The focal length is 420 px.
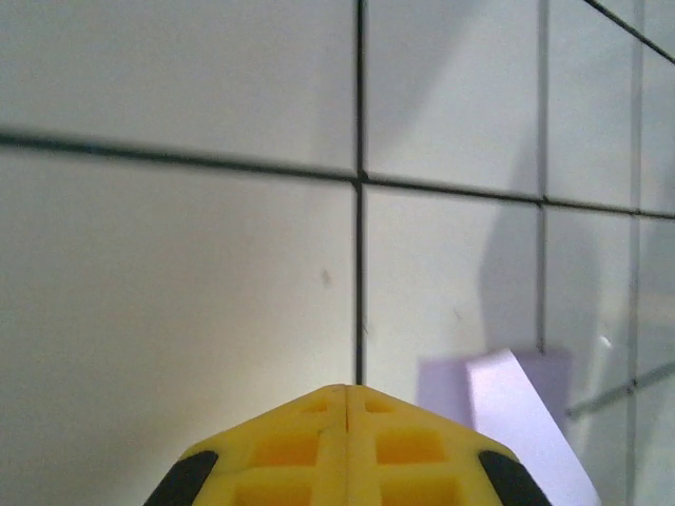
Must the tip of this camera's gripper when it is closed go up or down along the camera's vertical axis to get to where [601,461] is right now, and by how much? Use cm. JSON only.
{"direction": "down", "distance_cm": 7.4}

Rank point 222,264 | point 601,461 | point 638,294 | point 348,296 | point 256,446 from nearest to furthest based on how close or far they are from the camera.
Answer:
point 256,446 < point 222,264 < point 348,296 < point 601,461 < point 638,294

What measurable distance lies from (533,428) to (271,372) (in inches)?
5.04

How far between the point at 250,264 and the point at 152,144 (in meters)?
0.035

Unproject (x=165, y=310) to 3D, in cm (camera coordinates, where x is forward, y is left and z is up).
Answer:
(9.2, 3.8, -1.2)

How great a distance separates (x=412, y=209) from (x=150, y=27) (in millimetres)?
87

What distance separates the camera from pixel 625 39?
0.737 feet

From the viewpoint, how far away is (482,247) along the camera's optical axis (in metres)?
0.156

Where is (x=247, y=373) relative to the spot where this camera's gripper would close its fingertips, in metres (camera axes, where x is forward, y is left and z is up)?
(0.010, 0.023, 0.005)

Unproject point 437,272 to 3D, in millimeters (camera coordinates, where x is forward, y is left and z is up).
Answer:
(142, -35, -6)

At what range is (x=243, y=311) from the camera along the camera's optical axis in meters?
0.103

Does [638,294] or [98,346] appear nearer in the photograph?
[98,346]

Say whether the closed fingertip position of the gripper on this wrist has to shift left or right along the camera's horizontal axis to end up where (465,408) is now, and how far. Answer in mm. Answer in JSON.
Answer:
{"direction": "right", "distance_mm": 46}

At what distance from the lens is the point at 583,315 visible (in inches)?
7.99

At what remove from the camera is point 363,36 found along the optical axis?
122 millimetres

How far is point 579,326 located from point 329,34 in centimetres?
17.6

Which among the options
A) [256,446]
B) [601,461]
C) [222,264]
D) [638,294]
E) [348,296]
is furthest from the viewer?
[638,294]

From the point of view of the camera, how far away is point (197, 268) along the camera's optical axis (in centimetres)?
9.6

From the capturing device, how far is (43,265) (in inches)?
3.12

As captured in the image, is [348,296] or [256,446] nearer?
[256,446]

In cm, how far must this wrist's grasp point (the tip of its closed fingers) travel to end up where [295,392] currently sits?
2.2

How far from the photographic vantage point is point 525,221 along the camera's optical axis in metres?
0.173

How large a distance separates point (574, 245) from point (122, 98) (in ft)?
0.637

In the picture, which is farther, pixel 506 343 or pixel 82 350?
pixel 506 343

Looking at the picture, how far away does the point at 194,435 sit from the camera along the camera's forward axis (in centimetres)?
9.6

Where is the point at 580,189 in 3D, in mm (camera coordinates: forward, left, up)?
(199, -118, 32)

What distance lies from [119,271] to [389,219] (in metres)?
0.077
